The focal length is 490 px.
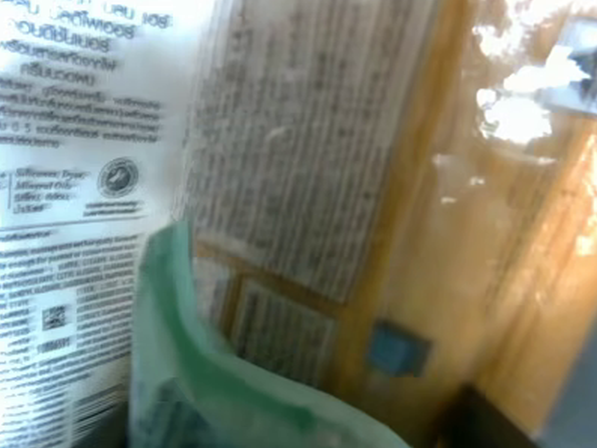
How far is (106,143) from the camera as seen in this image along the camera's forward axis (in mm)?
90

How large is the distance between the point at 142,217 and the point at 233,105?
0.03 m

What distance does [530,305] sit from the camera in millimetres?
76

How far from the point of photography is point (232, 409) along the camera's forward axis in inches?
2.54

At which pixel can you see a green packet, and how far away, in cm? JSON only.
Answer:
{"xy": [248, 420], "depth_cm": 6.4}

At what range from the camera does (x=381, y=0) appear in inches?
2.68

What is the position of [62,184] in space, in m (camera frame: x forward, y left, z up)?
(0.086, 0.042, 0.007)

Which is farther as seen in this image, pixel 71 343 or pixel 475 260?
pixel 71 343

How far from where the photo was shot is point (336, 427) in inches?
2.53

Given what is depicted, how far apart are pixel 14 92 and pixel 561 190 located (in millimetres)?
85

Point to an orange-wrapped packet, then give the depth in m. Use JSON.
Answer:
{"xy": [489, 194], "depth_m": 0.071}

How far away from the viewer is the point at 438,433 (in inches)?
3.22

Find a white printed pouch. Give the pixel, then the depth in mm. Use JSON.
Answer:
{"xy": [38, 194], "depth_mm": 84}

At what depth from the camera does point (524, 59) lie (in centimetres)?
6.6

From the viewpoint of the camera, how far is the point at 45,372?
0.305ft

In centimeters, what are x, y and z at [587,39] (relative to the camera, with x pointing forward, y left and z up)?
(6.5, -3.8, 2.4)

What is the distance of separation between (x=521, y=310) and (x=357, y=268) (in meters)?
0.03

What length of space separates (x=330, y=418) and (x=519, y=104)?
0.164 ft

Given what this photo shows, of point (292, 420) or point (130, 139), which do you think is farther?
point (130, 139)

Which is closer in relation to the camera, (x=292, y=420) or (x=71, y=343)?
(x=292, y=420)
